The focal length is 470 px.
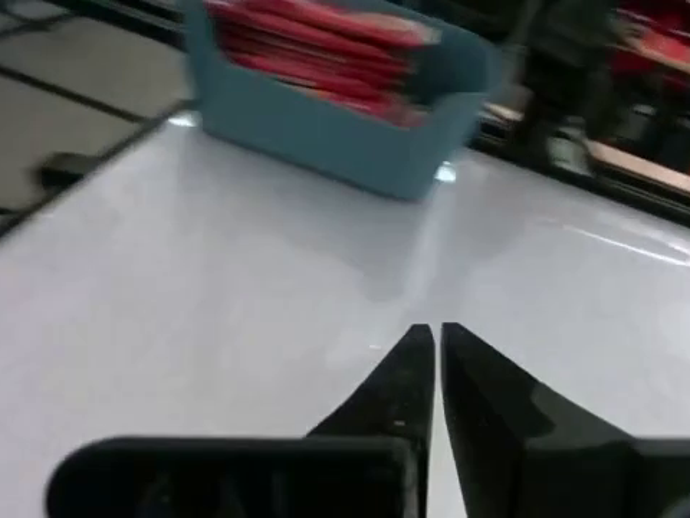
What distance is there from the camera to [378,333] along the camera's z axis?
0.304 meters

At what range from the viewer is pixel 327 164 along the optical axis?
0.404 m

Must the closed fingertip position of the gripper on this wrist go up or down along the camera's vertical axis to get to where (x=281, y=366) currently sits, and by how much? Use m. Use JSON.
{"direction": "down", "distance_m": 0.042}

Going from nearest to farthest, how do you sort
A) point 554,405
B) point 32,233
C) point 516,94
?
point 554,405 < point 32,233 < point 516,94

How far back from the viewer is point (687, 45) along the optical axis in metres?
2.509

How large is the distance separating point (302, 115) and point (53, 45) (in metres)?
1.978

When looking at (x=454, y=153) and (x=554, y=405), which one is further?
(x=454, y=153)

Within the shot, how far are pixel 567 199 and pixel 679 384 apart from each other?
23.4 cm

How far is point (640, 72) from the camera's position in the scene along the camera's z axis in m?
2.500

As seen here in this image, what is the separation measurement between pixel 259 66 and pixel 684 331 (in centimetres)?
42.5

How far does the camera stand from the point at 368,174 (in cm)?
40.0

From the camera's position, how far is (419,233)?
39.2 cm

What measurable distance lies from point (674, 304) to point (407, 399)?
1.451ft

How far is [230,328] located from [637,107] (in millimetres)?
2649

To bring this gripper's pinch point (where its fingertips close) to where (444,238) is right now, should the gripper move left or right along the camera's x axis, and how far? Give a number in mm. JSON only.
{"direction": "right", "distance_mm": 65}

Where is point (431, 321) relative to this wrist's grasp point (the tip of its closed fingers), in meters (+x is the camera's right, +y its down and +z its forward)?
(0.040, 0.025, 0.214)

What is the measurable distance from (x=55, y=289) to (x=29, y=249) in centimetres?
3.7

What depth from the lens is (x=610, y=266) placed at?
1.375ft

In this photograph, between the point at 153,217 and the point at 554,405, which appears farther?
the point at 153,217

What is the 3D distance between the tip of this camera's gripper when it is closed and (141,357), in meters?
0.201

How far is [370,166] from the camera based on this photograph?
391 millimetres

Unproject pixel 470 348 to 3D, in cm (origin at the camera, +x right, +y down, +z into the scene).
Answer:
(2.4, 1.7, 8.7)

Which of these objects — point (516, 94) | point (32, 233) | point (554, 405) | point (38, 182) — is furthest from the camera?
point (516, 94)

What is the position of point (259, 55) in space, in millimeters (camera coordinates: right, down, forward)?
(-69, -167, 390)

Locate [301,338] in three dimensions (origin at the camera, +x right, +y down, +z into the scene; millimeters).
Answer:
(-26, 49, 289)

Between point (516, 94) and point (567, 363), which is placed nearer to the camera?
point (567, 363)

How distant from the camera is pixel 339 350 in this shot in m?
0.288
